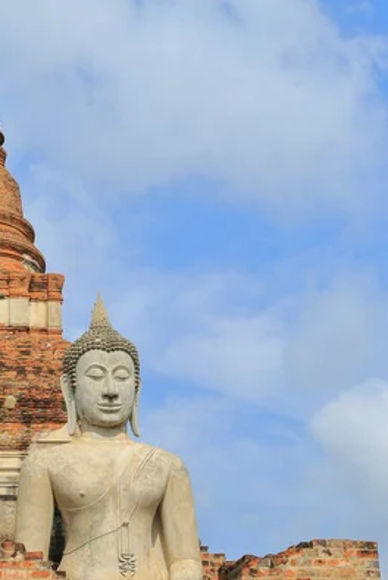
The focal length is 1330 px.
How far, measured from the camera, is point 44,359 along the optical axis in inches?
732

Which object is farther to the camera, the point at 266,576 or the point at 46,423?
the point at 46,423

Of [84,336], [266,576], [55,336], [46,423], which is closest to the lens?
[266,576]

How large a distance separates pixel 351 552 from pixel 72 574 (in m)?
2.18

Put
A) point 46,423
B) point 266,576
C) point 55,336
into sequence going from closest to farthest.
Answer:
point 266,576, point 46,423, point 55,336

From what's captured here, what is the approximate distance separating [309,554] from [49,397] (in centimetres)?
733

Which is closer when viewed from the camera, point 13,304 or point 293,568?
point 293,568

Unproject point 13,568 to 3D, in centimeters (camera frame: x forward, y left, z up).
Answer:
(919, 125, -194)

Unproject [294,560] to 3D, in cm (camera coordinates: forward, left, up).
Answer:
(993, -75, -202)

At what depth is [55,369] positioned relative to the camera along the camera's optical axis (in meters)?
18.4

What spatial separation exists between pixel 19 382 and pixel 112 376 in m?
6.74

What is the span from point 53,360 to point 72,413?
23.7 ft

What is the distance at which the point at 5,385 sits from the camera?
17584mm

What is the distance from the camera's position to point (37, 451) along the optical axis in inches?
433

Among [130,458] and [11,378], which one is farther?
[11,378]

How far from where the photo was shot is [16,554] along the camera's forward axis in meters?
9.24

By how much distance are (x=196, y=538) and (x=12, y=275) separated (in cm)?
981

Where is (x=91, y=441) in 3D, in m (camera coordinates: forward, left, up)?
(11.17, 0.86, -1.27)

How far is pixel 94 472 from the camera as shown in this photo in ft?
35.4

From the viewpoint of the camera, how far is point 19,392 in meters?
17.1

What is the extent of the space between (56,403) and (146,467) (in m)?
5.89

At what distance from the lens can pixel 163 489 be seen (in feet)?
35.9

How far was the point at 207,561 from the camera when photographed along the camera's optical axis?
11.6 meters
